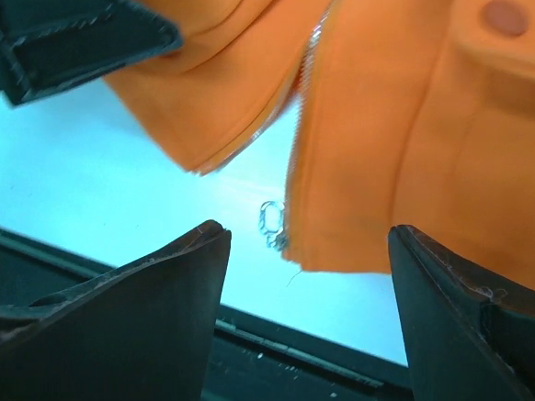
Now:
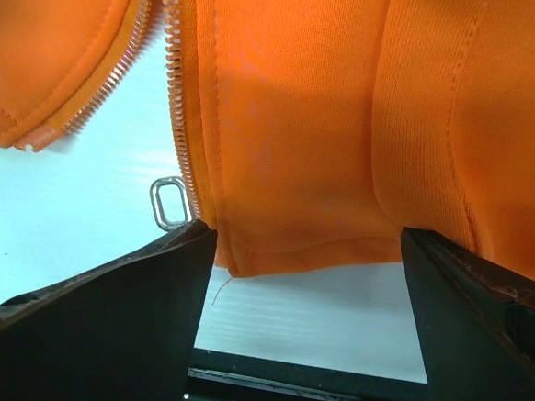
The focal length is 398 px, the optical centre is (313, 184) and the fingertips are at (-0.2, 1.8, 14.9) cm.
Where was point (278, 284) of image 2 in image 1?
[333, 283]
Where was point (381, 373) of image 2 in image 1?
[402, 361]
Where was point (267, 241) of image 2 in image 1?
[327, 248]
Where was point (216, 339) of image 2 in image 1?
[285, 316]
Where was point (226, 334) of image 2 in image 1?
[292, 313]
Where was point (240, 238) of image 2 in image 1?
[310, 244]
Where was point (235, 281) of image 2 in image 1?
[303, 274]
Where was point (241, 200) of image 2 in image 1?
[315, 220]
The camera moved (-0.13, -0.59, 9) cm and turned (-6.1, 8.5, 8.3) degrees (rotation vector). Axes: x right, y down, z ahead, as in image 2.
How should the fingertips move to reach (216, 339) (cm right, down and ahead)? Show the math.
In image 1: (285, 316)
Lens distortion: small
With the camera's turn undone = (285, 316) rotated by (6.1, -8.5, -8.3) degrees = (243, 279)
Shift in y = 279 - 339 = -60 px
Pixels from centre = 279 - 184 = 95 px
Depth = (focal length * move down - pixels from centre * move ahead) / shift = (398 * (-0.59) - 95 * 9) / (-60) = (-234.82 - 855) / (-60) = -1089.82 / (-60) = 18.2 cm
Right of the camera = (x - centre x) * depth / focal length = (216 - 313) * 18.2 / 398 = -4.4 cm
Down from the camera = (y - centre y) * depth / focal length = (339 - 184) * 18.2 / 398 = 7.1 cm
From the fingertips = (right, down, depth) - fingertips = (-4.4, 7.1, 18.2) - (-0.2, 1.8, 14.9) = (-4.2, 5.3, 3.3) cm
Between the fingers? no
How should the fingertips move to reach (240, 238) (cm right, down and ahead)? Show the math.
In image 1: (310, 244)
Lens distortion: small
With the camera's turn undone = (310, 244) rotated by (6.1, -8.5, -8.3) degrees = (257, 206)
Shift in y = 206 - 238 = -32 px
Pixels from centre = 206 - 184 = 22 px
Depth = (focal length * move down - pixels from centre * move ahead) / shift = (398 * (-0.59) - 22 * 9) / (-32) = (-234.82 - 198) / (-32) = -432.82 / (-32) = 13.5 cm
Right of the camera = (x - centre x) * depth / focal length = (240 - 313) * 13.5 / 398 = -2.5 cm
Down from the camera = (y - centre y) * depth / focal length = (238 - 184) * 13.5 / 398 = 1.8 cm
From the fingertips = (right, down, depth) - fingertips = (-2.5, 1.8, 13.5) - (-0.2, 1.8, 14.9) = (-2.3, 0.0, -1.4) cm
Between the fingers? maybe
